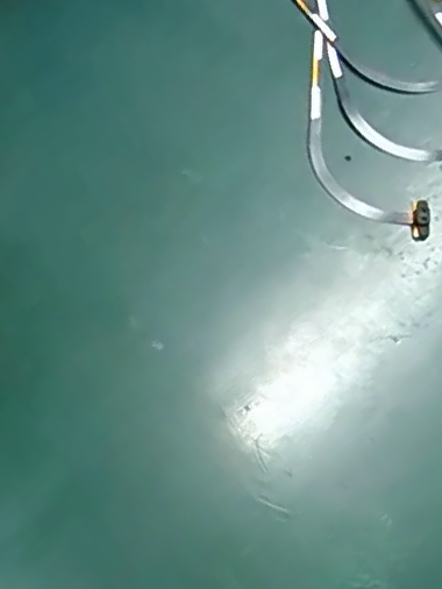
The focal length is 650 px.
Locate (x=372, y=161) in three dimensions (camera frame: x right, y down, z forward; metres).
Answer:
(0.041, -0.036, 0.179)

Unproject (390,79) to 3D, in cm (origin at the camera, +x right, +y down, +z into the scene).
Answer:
(4.8, -6.1, 18.8)

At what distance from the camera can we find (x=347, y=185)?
176 millimetres

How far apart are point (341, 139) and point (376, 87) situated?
1.9 centimetres

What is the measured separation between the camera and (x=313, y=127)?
7.14 inches

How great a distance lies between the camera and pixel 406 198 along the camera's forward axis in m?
0.175

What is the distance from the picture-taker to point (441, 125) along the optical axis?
0.183m

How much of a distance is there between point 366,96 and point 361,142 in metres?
0.015

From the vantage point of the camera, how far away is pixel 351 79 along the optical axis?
0.187 metres

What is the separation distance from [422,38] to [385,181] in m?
0.053

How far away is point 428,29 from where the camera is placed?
0.646ft

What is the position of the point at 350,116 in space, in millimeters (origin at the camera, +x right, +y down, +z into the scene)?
(36, -50, 183)

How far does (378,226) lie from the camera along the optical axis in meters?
0.172

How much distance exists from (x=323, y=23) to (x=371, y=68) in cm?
2.0

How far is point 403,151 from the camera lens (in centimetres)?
18.0

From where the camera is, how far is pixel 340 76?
0.615 ft

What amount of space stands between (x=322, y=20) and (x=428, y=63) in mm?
33
